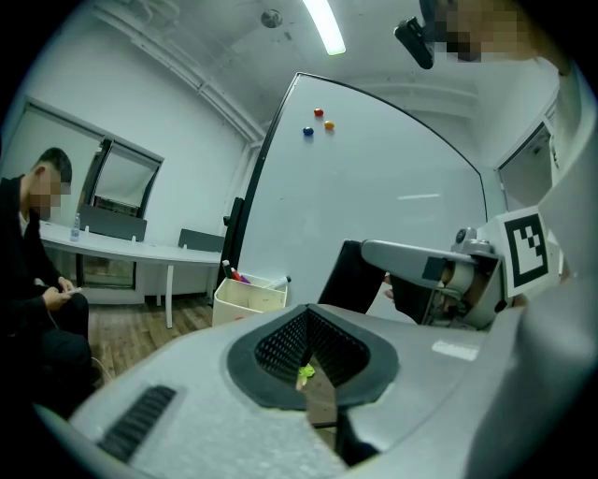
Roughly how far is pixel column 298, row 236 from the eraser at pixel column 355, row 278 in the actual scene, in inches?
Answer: 7.6 in
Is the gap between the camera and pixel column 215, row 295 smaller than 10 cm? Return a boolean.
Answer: false
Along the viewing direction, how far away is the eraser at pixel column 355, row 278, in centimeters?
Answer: 14.0 cm
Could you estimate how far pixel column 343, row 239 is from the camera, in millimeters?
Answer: 324 mm
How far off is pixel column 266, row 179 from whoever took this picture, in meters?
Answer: 0.319 m
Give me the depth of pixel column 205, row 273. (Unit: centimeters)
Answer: 190.0 cm
